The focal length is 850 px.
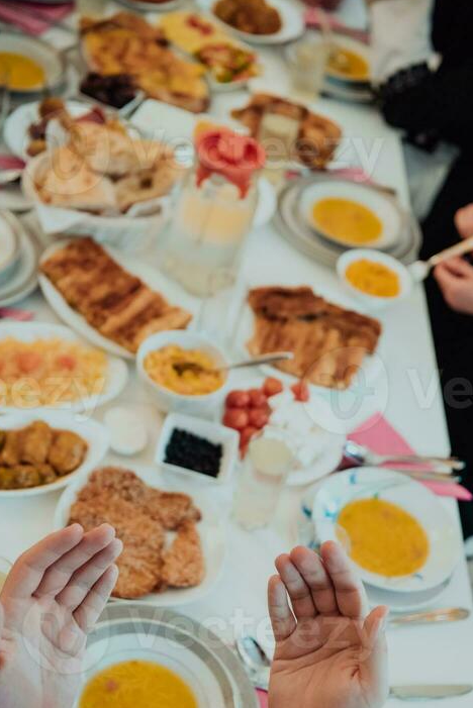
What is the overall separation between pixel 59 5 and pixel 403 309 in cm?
153

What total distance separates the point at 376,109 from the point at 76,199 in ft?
4.56

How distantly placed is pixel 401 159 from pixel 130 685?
2.01 meters

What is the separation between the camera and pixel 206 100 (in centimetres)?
256

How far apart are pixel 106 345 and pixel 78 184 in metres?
0.44

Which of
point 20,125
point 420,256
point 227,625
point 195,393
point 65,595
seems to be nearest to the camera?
point 65,595

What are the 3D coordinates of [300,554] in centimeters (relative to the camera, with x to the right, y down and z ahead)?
(9, 28, 116)

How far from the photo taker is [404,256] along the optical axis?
2.35m

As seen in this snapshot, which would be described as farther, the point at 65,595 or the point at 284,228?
the point at 284,228

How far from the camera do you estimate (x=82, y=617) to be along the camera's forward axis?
3.66 ft

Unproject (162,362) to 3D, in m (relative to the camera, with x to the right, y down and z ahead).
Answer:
(-0.15, 0.02, 1.73)

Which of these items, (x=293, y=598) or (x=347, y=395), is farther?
(x=347, y=395)

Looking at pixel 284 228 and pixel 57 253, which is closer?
pixel 57 253

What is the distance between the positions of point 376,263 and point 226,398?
691mm

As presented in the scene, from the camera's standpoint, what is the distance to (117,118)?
2.33 meters

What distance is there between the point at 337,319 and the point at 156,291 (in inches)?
16.9

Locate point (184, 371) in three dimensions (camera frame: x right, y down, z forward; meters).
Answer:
(-0.11, 0.04, 1.72)

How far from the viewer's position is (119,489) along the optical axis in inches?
58.1

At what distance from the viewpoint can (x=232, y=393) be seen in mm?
1724

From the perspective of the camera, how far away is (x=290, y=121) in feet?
8.15

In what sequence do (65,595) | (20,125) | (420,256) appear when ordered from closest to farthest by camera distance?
1. (65,595)
2. (20,125)
3. (420,256)

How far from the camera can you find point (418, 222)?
3.06 m

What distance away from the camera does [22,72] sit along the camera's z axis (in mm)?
2403
